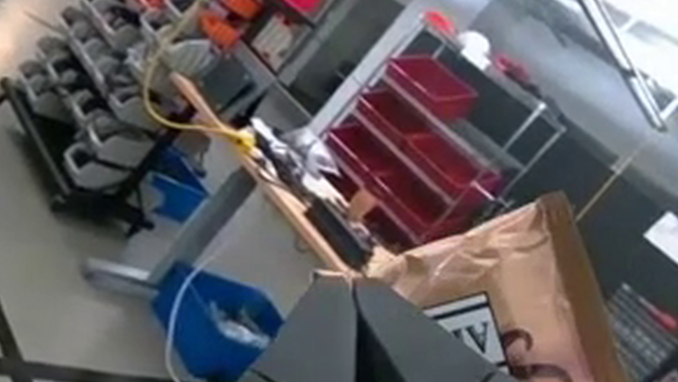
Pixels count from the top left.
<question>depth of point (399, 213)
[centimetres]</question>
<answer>532.6 cm</answer>
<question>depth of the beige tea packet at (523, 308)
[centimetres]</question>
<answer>10.2 cm</answer>
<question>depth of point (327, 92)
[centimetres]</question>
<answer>564.1 cm</answer>
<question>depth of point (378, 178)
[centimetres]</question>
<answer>538.7 cm</answer>
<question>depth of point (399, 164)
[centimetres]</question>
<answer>538.8 cm</answer>
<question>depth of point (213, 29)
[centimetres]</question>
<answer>292.6 cm</answer>
